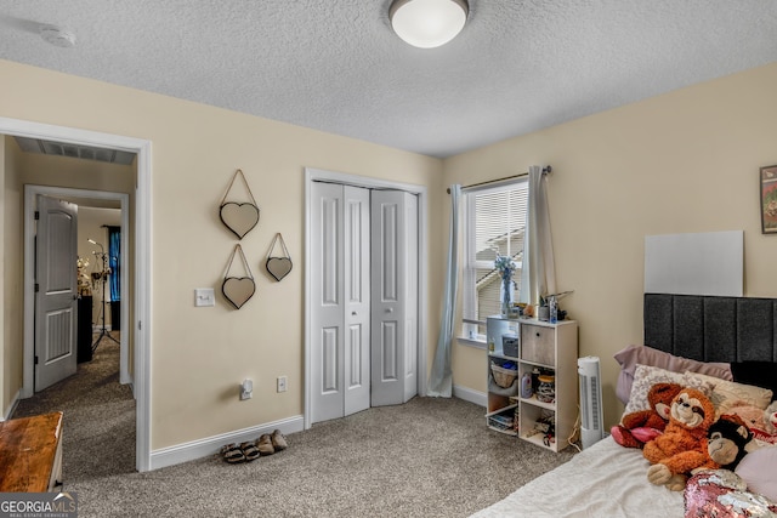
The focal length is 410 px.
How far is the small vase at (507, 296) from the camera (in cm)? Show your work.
Edge pixels: (507, 279), (507, 316)
Actual size ≈ 32.3 cm
Size in pixels = 316 − 279 = 37 px
Depth = focal length × actual size ÷ size in pixels = 410 × 32.3 ÷ 37 = 357.9 cm
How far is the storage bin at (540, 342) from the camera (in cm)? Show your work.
Edge pixels: (538, 325), (538, 364)
Actual size ≈ 29.3 cm
Size in pixels = 364 − 325 = 39 px
Depth = focal length × actual size ÷ size in pixels = 410 × 29.3 ÷ 39 = 308.0 cm
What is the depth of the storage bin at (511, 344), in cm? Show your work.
Edge pixels: (510, 335), (510, 356)
Actual size ≈ 17.6 cm
Size in pixels = 356 − 335 = 21 px
Depth = focal length × actual size ÷ size in pixels = 410 × 17.6 ÷ 21 = 343.6 cm
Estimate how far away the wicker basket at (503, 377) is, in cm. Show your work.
Edge pixels: (491, 375), (517, 375)
Actual size ≈ 21.3 cm
Size in pixels = 517 − 491 = 26 px
Depth = focal length × actual size ÷ size in pixels = 410 × 21.3 ÷ 26 = 335.9 cm
